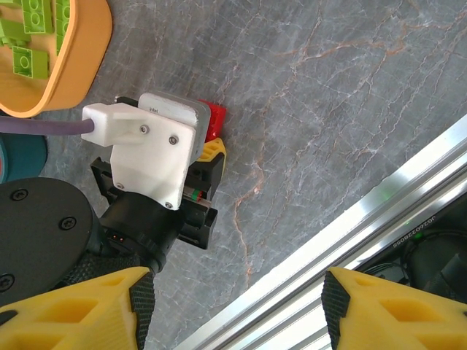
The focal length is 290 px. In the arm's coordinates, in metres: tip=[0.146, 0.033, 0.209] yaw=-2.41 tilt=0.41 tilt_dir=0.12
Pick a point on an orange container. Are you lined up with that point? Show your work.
Orange container: pixel (25, 96)
Spot straight below the gripper: (305, 165)
Gap right in the image: about -0.305 m
Gap up in the image: about 0.066 m
Image right, in the arm's axes = (cos(yaw), sin(yaw)) = (cos(-2.41), sin(-2.41)) = (-0.744, -0.668)
Image up, in the arm's axes = (-sin(yaw), cos(yaw)) = (0.668, -0.744)
Move = gap right * image right + gap up * image up = -0.305 * (-0.744, -0.668) + 0.066 * (0.668, -0.744) = (0.271, 0.155) m
Goal = tip + move = (0.146, 0.033) + (0.271, 0.155) = (0.417, 0.188) m
Distance to move = sqrt(0.271^2 + 0.155^2) = 0.312 m
Lined up (within 0.02 m)? 0.312 >= 0.02, so no
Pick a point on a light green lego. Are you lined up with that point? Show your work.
Light green lego: pixel (13, 36)
Spot straight below the gripper: (305, 165)
Gap right in the image: about -0.334 m
Gap up in the image: about 0.135 m
Image right, in the arm's axes = (cos(yaw), sin(yaw)) = (cos(-2.41), sin(-2.41)) = (-0.744, -0.668)
Image up, in the arm's axes = (-sin(yaw), cos(yaw)) = (0.668, -0.744)
Move = gap right * image right + gap up * image up = -0.334 * (-0.744, -0.668) + 0.135 * (0.668, -0.744) = (0.339, 0.123) m
Goal = tip + move = (0.146, 0.033) + (0.339, 0.123) = (0.485, 0.156) m
Distance to move = sqrt(0.339^2 + 0.123^2) = 0.361 m
Lined up (within 0.02 m)? 0.361 >= 0.02, so no
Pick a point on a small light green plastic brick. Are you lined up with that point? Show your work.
Small light green plastic brick: pixel (30, 62)
Spot straight below the gripper: (305, 165)
Gap right in the image: about -0.316 m
Gap up in the image: about 0.106 m
Image right, in the arm's axes = (cos(yaw), sin(yaw)) = (cos(-2.41), sin(-2.41)) = (-0.744, -0.668)
Image up, in the arm's axes = (-sin(yaw), cos(yaw)) = (0.668, -0.744)
Move = gap right * image right + gap up * image up = -0.316 * (-0.744, -0.668) + 0.106 * (0.668, -0.744) = (0.306, 0.132) m
Goal = tip + move = (0.146, 0.033) + (0.306, 0.132) = (0.452, 0.165) m
Distance to move = sqrt(0.306^2 + 0.132^2) = 0.333 m
Lined up (within 0.02 m)? 0.333 >= 0.02, so no
